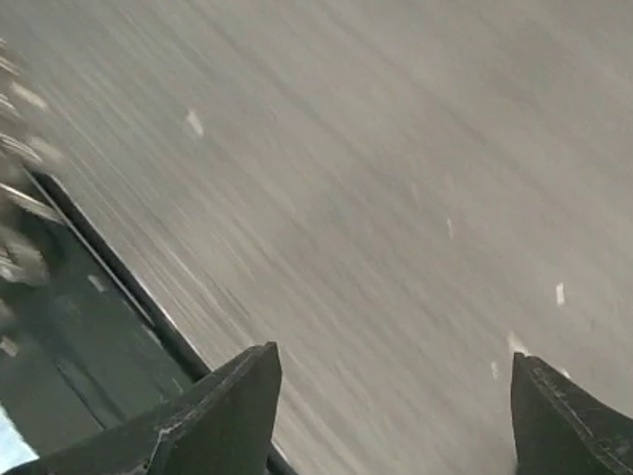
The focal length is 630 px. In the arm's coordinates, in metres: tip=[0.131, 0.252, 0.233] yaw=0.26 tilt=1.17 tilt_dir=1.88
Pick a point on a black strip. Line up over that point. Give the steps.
Black strip: at (180, 350)
Where the gripper would land: (445, 435)
Error right in the picture ~ -0.166 m
Error up in the picture ~ 0.052 m
Picture right, in the arm's axes = (cos(yaw), sin(yaw)) = (cos(0.26), sin(0.26)) = (0.966, 0.257)
Picture up, in the arm's axes = (-sin(yaw), cos(yaw)) = (-0.257, 0.966)
Move = error right * picture right + error up * picture up = -0.166 * (0.966, 0.257) + 0.052 * (-0.257, 0.966) = (-0.174, 0.008) m
New position = tip + move = (0.131, 0.252) + (-0.174, 0.008) = (-0.043, 0.260) m
Length of the move = sqrt((-0.174)**2 + 0.008**2) = 0.174 m
Lined up before moving (within 0.02 m)? 0.174 >= 0.02, so no
